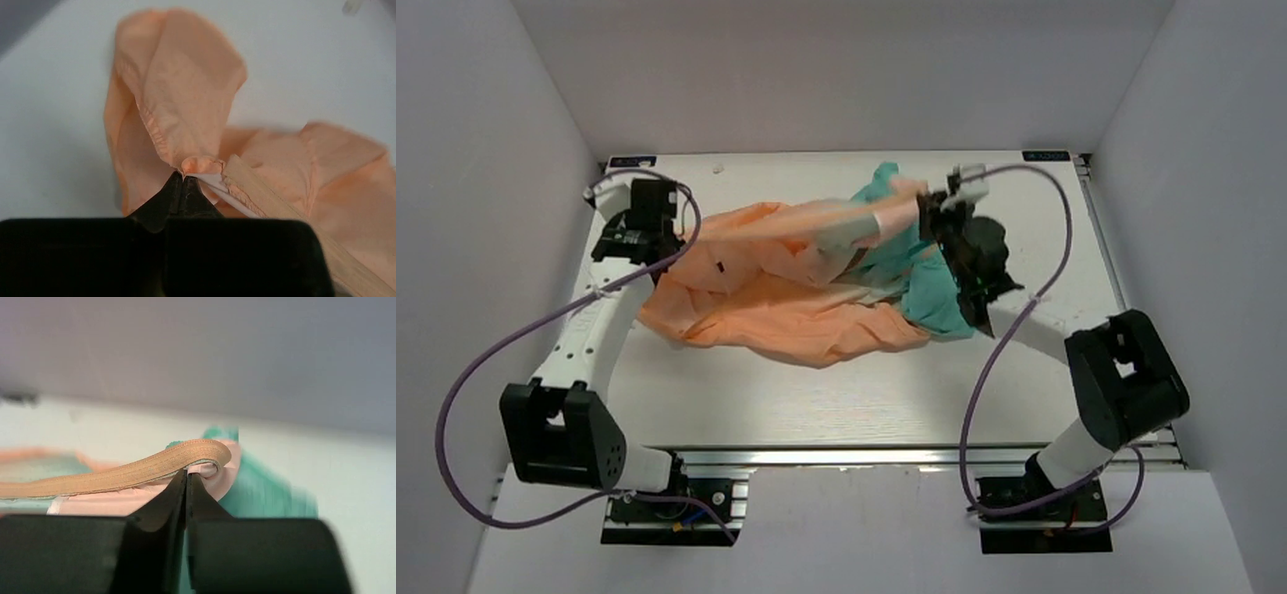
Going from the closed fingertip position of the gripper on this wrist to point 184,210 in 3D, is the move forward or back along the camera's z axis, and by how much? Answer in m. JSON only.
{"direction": "back", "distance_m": 0.061}

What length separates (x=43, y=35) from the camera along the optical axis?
0.303 meters

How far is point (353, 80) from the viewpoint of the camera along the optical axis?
1.226ft

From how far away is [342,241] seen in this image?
34.0 centimetres

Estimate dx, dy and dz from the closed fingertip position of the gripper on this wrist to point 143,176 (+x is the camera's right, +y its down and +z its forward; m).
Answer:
(-0.061, 0.017, 0.172)

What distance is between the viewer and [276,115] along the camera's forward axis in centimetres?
35.5

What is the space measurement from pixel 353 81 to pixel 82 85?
1.303ft

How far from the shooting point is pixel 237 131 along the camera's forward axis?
345 mm

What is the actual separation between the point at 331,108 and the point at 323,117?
0.019 metres

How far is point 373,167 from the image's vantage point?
14.40 inches

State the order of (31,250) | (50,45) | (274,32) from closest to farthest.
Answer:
(31,250) → (50,45) → (274,32)

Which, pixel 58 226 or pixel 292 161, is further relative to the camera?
pixel 292 161

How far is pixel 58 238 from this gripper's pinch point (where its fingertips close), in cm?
11.7

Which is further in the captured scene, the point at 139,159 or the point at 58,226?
the point at 139,159

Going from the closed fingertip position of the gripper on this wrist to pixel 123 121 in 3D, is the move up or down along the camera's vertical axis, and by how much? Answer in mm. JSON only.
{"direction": "up", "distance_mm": 55}

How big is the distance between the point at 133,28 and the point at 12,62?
0.155m

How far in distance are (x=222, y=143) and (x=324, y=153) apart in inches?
6.17

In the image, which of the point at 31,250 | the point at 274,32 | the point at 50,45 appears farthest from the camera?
the point at 274,32

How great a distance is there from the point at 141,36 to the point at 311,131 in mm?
276

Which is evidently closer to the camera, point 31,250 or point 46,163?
point 31,250

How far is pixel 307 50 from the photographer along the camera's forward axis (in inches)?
14.21

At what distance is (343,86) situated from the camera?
0.372 m

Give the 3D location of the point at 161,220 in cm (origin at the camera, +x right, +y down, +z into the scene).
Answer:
(-1.0, 2.2, 7.8)

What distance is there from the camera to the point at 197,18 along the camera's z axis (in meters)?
0.331

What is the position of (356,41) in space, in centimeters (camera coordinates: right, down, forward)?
(25.4, -17.0, 37.3)

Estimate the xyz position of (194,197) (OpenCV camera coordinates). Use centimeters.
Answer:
(0.1, 1.9, 10.1)

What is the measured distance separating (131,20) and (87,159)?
0.189 m
